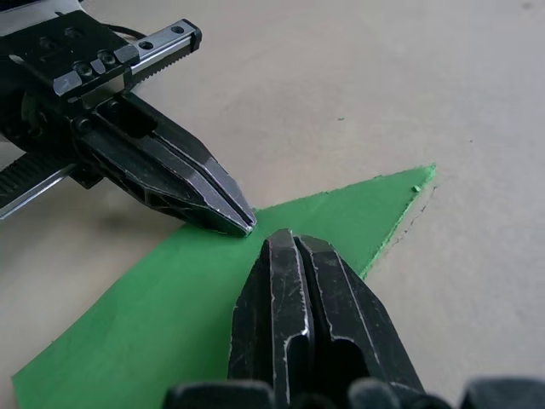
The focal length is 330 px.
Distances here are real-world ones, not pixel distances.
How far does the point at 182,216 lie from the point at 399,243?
0.082 meters

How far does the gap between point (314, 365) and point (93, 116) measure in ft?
0.378

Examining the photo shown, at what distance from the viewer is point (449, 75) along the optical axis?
0.157m

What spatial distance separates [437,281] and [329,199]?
4.7 cm

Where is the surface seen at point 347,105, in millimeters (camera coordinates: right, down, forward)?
(37, -48, 164)

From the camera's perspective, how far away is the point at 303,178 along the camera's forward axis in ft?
0.469

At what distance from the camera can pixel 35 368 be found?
0.384 feet

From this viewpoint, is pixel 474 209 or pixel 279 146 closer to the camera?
pixel 474 209

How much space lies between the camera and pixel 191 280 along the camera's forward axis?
0.124 m

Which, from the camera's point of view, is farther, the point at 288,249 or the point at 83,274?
the point at 83,274

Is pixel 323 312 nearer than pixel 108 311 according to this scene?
Yes

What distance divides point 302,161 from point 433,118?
0.196 ft

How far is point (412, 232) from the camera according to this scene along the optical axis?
0.113 meters

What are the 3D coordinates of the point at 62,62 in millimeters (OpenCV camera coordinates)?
(-72, -48, 113)

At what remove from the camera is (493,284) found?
0.324ft

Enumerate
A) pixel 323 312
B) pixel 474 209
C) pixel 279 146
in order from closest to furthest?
pixel 323 312 < pixel 474 209 < pixel 279 146

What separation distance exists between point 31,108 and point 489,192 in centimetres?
16.9

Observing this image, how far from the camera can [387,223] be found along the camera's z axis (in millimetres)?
116

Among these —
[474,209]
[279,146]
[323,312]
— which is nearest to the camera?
[323,312]

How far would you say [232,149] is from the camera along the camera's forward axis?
0.168m

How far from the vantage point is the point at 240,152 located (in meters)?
0.165

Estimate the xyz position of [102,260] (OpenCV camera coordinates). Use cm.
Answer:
(-7.6, 2.6, 14.8)

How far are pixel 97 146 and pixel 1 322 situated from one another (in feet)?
0.298
